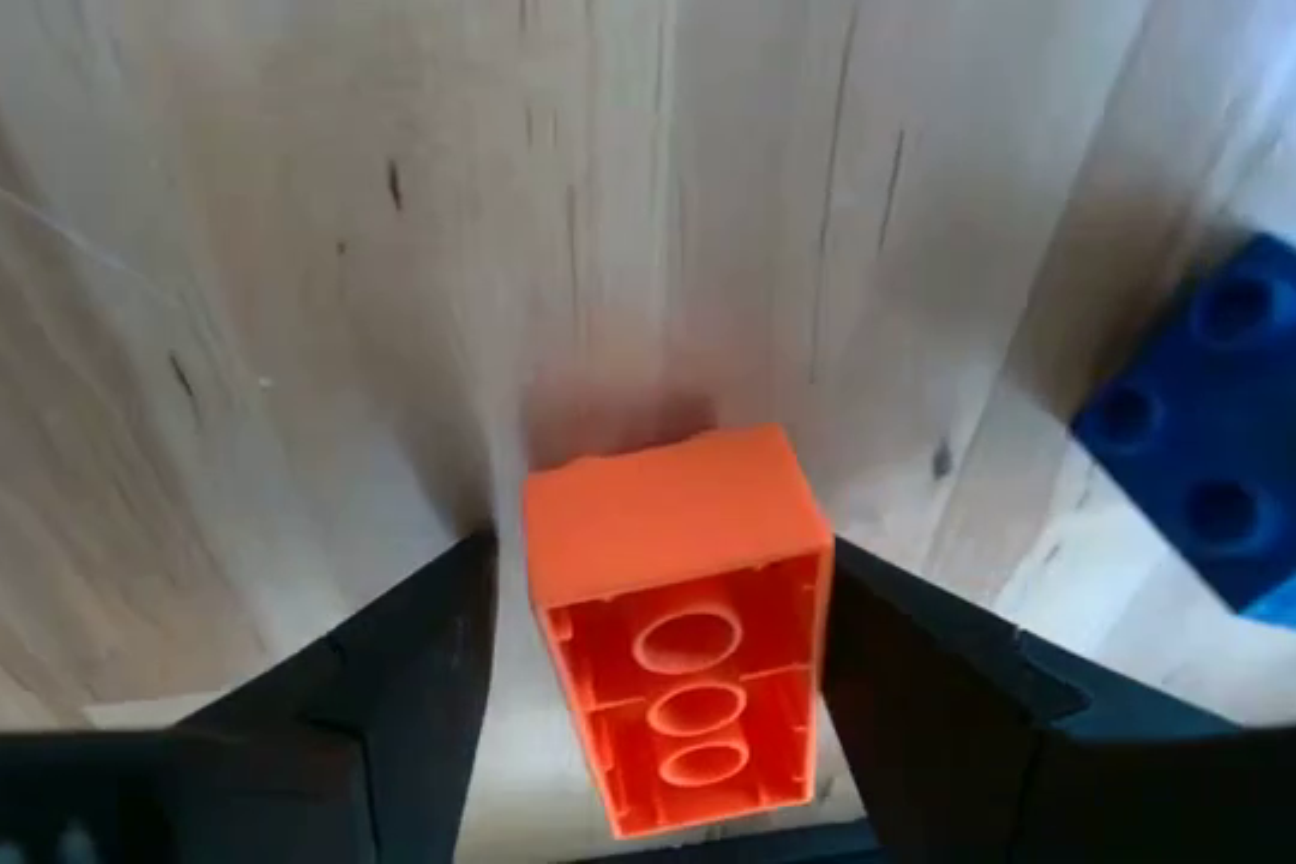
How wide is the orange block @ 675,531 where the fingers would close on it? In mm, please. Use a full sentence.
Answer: The estimated width of the orange block @ 675,531 is 30 mm.
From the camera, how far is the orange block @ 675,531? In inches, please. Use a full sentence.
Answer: The orange block @ 675,531 lies at roughly 3.2 in from the camera.
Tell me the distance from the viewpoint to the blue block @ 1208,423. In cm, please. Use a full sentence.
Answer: The z-distance from the camera to the blue block @ 1208,423 is 8.7 cm.
